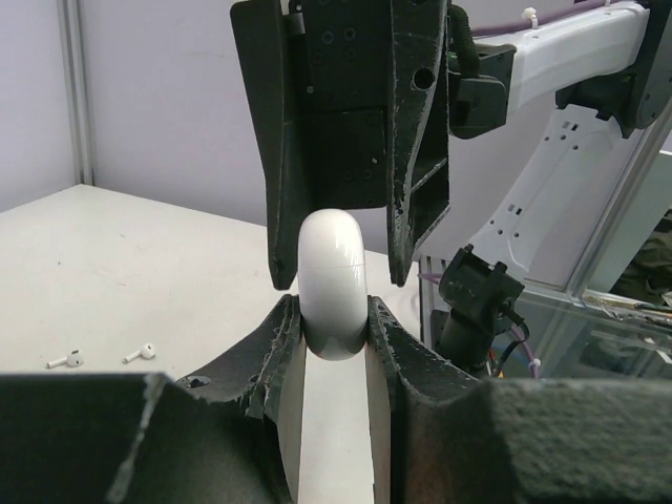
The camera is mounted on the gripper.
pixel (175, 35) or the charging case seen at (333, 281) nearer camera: the charging case seen at (333, 281)
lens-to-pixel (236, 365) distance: 3.3 in
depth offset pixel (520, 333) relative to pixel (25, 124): -5.2 in
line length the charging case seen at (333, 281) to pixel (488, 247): 15.5 in
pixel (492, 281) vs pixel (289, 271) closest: pixel (289, 271)
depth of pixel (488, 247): 18.4 in
